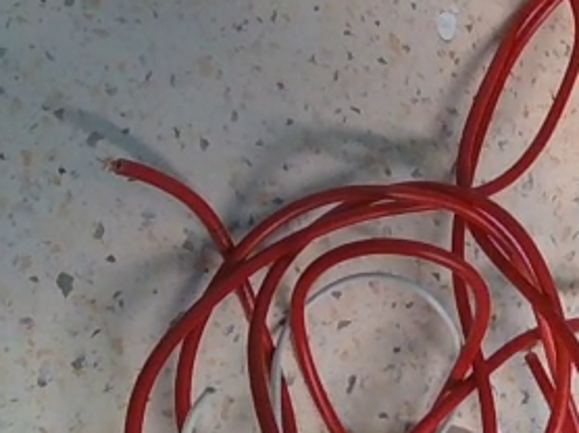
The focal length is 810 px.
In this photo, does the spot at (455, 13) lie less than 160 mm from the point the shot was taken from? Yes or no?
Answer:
no
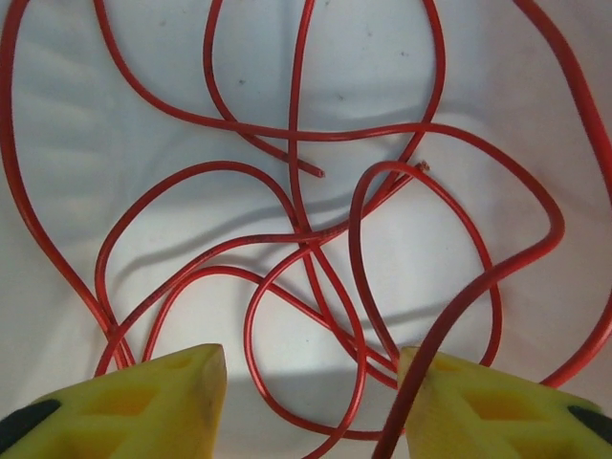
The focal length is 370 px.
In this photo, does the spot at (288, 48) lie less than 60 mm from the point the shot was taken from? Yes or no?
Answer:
no
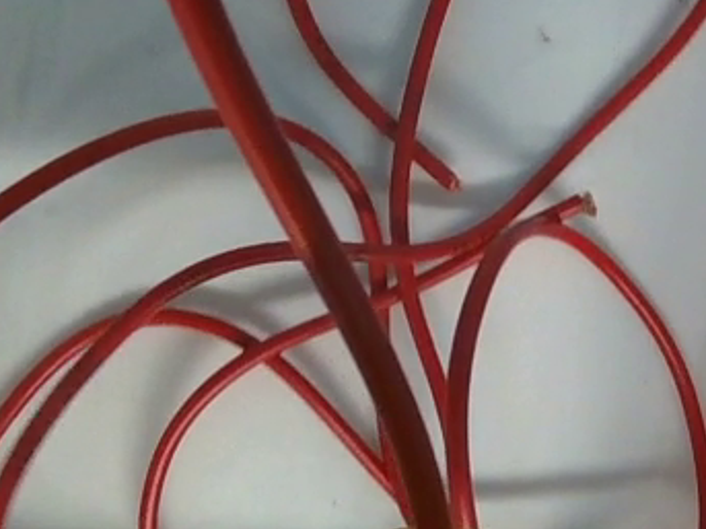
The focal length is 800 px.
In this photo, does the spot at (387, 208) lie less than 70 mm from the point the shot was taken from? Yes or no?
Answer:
no
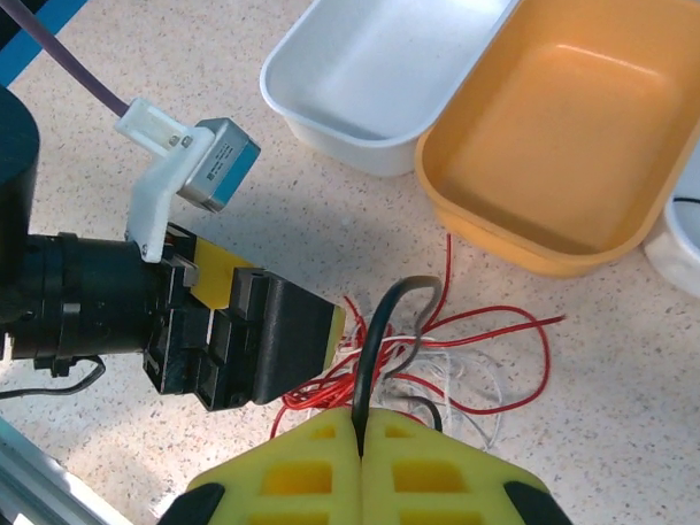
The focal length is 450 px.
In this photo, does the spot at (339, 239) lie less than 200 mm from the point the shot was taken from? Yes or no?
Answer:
no
